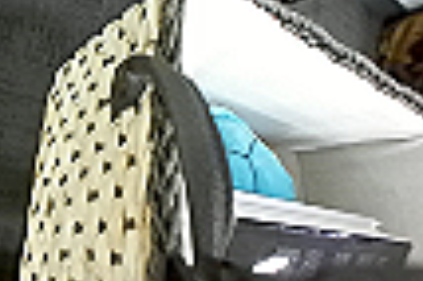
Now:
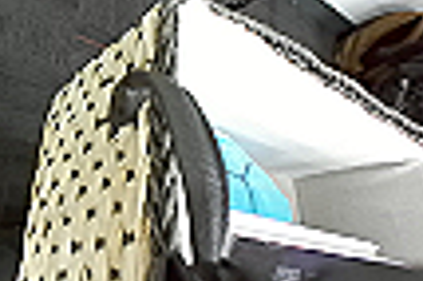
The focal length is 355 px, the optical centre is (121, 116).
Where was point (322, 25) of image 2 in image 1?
[369, 9]
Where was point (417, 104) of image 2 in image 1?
out of view
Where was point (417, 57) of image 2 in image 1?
out of view
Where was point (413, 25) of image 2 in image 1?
out of view
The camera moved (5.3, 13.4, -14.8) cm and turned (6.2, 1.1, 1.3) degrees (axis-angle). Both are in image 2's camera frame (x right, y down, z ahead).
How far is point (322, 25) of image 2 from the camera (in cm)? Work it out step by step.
Match in image 1: (369, 9)
Lens distortion: small
Without the rotation = (369, 9) rotated by (-6.2, -1.1, -1.3) degrees = (351, 46)
Parallax in x = 351 − 322 = 29 px
Pixels from centre = 351 − 121 = 230 px
Depth = (focal length × move right − pixels from centre × move ahead) ÷ parallax = (355 × 5.3 − 230 × (-14.8)) ÷ 29 = (1881.5 − (-3404)) ÷ 29 = 5285.5 ÷ 29 = 182.3 cm
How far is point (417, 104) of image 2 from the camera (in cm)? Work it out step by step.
Match in image 1: out of view, so can't triangulate
Estimated depth ≈ 133.8 cm
